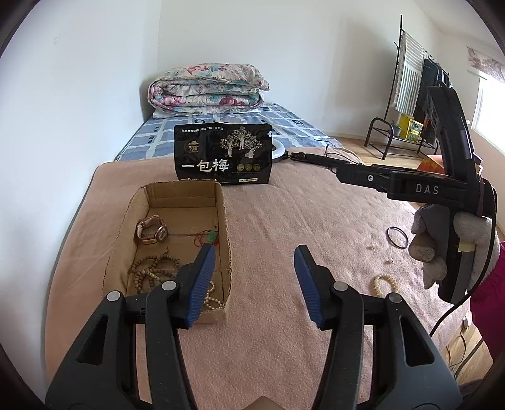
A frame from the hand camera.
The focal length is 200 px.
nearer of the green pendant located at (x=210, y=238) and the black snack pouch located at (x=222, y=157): The green pendant
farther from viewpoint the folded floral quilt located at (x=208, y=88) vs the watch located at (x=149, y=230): The folded floral quilt
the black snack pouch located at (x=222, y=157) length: 24 centimetres
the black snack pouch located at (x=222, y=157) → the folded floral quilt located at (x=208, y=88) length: 81 centimetres
